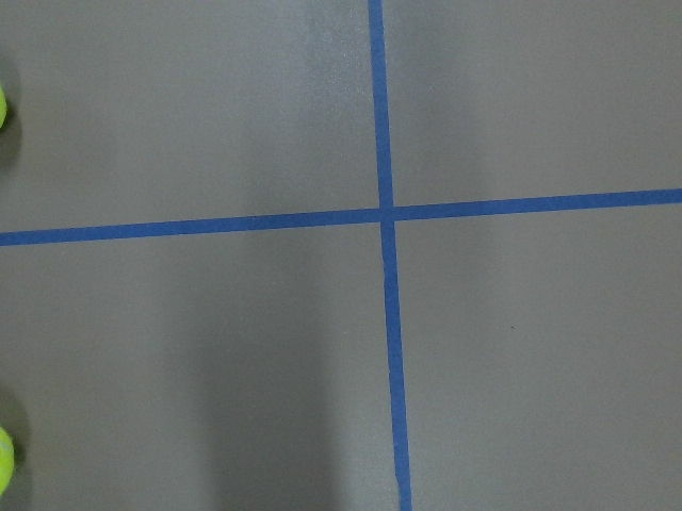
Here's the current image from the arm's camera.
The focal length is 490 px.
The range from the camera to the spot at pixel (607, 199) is 34.2cm.
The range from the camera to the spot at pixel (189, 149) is 35.9cm.
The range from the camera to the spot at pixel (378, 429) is 34.2cm.
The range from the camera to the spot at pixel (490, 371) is 34.0cm.
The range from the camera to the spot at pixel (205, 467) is 34.6cm.
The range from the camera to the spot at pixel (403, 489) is 33.9cm.
